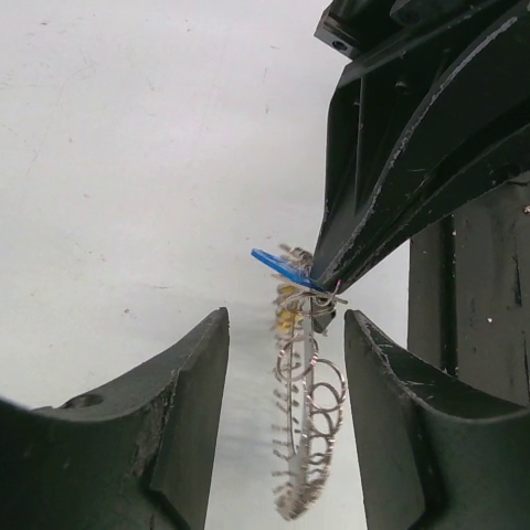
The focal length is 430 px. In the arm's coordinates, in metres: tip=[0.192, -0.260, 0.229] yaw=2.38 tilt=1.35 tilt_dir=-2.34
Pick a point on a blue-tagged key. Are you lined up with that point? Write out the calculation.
Blue-tagged key: at (289, 267)
Going straight down, the gripper lands at: (283, 412)
Offset right in the picture ≈ 0.003 m
Offset up in the picture ≈ 0.033 m
Picture right, in the arm's axes = (cos(yaw), sin(yaw)) = (cos(2.38), sin(2.38)) = (-0.724, 0.690)
Picture up, in the arm's axes = (-sin(yaw), cos(yaw)) = (-0.690, -0.724)
Move = offset right × picture right + offset up × picture up = 0.003 × (-0.724, 0.690) + 0.033 × (-0.690, -0.724) = (-0.025, -0.022) m
Goal = tip + move = (0.192, -0.260) + (-0.025, -0.022) = (0.167, -0.282) m
Length of the move = √((-0.025)² + (-0.022)²) = 0.033 m
Lined up (within 0.02 m)? 0.033 ≥ 0.02, so no
